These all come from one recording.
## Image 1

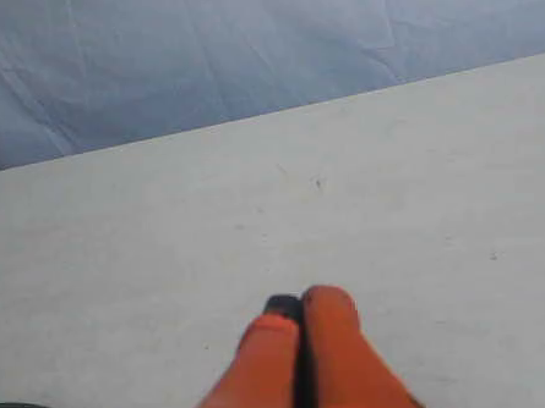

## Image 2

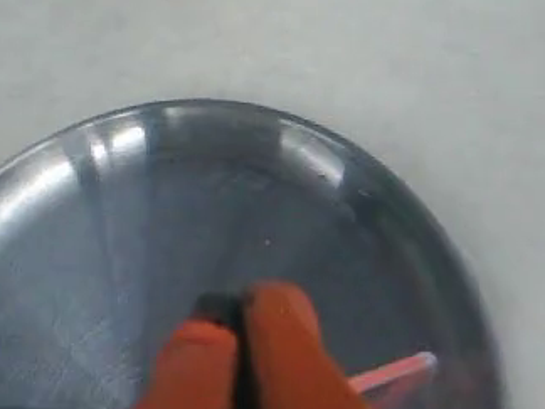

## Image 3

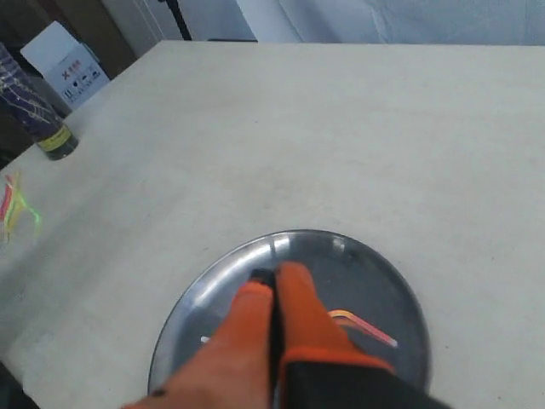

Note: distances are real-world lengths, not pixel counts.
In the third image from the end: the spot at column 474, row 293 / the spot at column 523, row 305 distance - 2.9 centimeters.
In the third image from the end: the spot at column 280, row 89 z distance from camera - 82.0 centimeters.
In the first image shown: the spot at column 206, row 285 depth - 46.4 centimeters.
